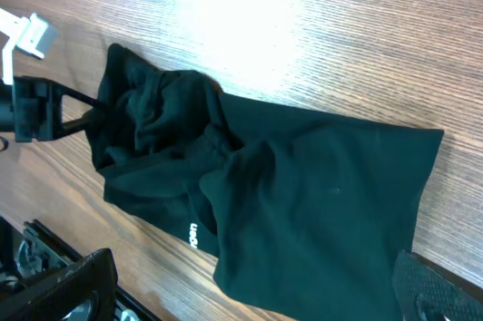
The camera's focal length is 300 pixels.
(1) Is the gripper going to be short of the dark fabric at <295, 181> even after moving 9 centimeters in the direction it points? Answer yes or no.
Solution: yes
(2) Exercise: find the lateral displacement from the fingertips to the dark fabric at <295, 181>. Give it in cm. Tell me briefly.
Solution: About 2.6 centimeters right, I think.
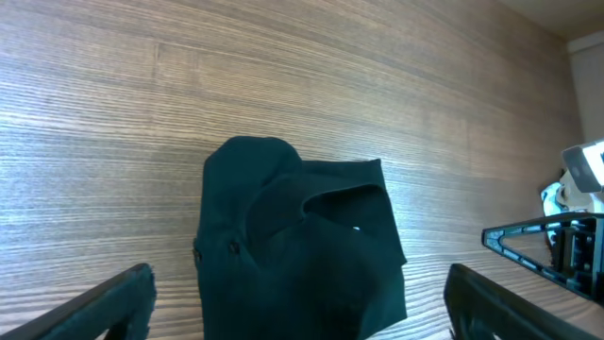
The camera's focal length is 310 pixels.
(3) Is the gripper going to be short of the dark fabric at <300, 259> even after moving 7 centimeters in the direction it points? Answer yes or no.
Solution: yes
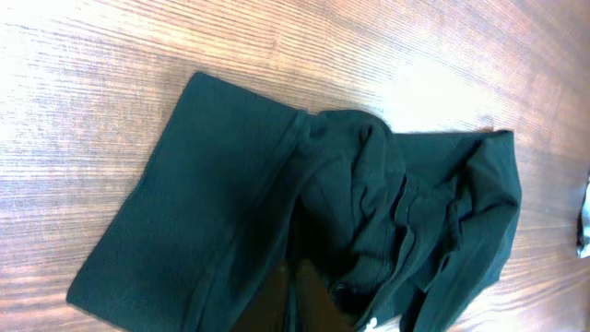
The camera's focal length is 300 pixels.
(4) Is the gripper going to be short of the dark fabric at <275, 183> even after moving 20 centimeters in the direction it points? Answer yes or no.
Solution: no
